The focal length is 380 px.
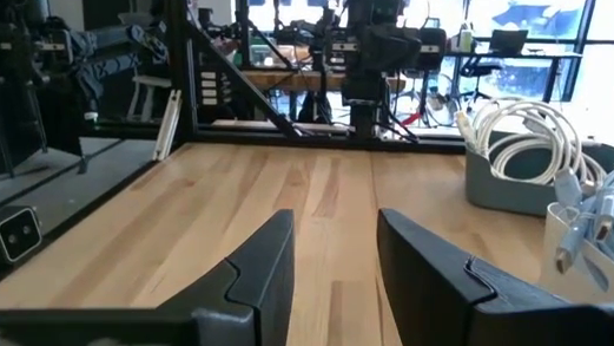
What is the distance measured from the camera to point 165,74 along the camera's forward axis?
0.83 metres

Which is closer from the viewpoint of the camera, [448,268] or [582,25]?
[448,268]

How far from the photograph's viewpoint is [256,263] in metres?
0.07

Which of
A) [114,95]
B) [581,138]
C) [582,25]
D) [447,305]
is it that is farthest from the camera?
[582,25]

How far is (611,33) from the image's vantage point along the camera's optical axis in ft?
13.31

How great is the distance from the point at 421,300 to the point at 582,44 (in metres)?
5.23

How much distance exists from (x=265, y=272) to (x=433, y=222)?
46.1 cm

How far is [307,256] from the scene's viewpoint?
421 millimetres

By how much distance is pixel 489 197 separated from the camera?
0.52m

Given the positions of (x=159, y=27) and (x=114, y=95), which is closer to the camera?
(x=159, y=27)

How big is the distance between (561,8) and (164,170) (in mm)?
4887

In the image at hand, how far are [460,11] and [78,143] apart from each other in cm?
445.6

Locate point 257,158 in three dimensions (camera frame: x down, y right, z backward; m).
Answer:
(-0.027, -0.091, -0.712)

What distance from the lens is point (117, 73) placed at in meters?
0.87

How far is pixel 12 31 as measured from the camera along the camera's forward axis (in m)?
0.63

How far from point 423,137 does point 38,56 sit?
29.05 inches

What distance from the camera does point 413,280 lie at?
0.09 metres

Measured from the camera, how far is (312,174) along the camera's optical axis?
0.65m

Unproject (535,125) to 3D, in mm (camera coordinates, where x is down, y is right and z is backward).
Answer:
(-71, 344, -571)

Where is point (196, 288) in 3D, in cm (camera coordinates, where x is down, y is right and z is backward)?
(1.9, -1.9, -6.4)

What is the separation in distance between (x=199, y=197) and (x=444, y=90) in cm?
450.6

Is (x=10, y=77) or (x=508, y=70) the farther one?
(x=508, y=70)

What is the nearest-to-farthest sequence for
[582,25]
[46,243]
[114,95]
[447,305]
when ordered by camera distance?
1. [447,305]
2. [46,243]
3. [114,95]
4. [582,25]
